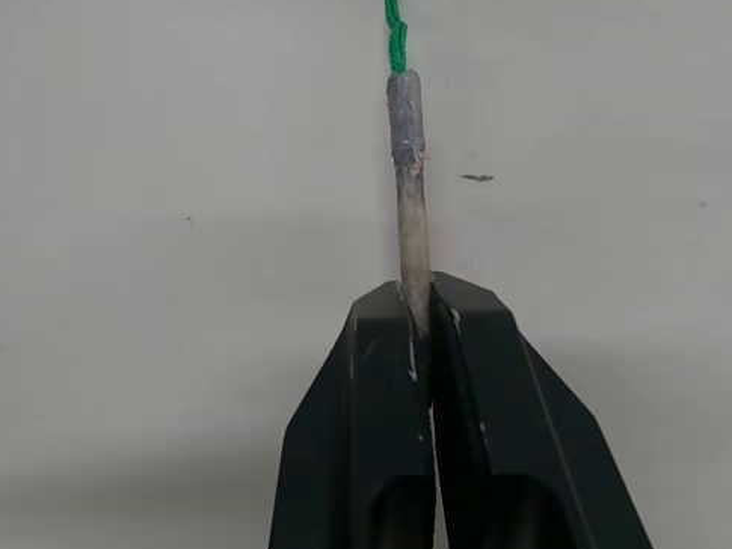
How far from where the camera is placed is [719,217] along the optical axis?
11.8 cm

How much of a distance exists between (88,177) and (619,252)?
0.339ft

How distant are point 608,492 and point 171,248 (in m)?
0.082

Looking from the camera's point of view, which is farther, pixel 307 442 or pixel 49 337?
pixel 49 337

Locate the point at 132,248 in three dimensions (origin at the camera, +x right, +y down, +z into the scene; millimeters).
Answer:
(-43, -5, 109)

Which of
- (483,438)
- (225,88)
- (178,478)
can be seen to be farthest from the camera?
(225,88)

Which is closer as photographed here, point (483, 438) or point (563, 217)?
point (483, 438)

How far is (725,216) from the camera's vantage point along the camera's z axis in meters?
0.118

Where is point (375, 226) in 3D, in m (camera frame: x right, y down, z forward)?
(0.002, -0.009, 0.111)

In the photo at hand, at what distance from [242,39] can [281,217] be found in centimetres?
4.1

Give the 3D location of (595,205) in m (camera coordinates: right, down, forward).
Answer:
(0.045, -0.014, 0.116)

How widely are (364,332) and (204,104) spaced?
68 millimetres

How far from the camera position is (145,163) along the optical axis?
113 millimetres

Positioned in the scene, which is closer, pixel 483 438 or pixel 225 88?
pixel 483 438

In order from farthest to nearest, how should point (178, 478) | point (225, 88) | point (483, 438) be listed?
point (225, 88) > point (178, 478) > point (483, 438)

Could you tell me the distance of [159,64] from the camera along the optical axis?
0.119 m

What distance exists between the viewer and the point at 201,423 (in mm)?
100

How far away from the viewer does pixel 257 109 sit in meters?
0.117

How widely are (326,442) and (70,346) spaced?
0.200 ft

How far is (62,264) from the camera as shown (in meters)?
0.108

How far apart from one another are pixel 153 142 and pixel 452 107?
0.060 meters

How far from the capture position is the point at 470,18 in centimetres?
12.4

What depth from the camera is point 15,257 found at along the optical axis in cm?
10.7
